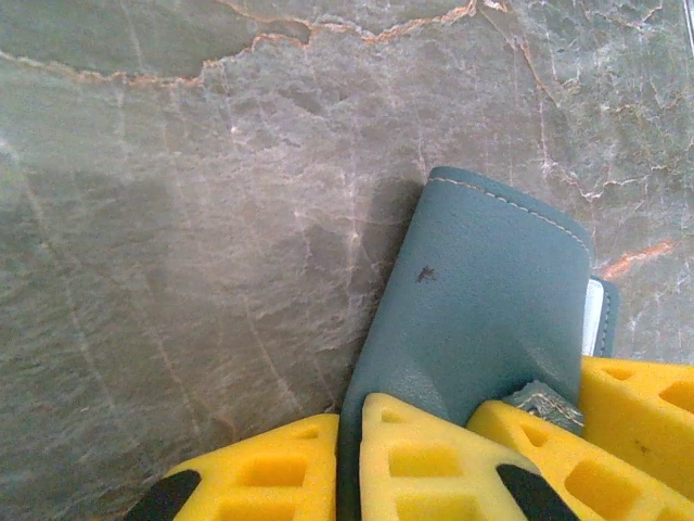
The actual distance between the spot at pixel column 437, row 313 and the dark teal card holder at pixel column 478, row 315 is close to 11 mm.
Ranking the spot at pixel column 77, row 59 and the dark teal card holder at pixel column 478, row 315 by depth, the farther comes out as the dark teal card holder at pixel column 478, row 315.
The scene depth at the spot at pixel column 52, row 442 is 69 mm.
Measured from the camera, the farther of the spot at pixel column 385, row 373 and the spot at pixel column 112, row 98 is the spot at pixel column 385, row 373.
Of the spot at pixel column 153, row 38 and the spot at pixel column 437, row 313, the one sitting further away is the spot at pixel column 437, row 313.
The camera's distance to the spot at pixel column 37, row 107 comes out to 66 mm.
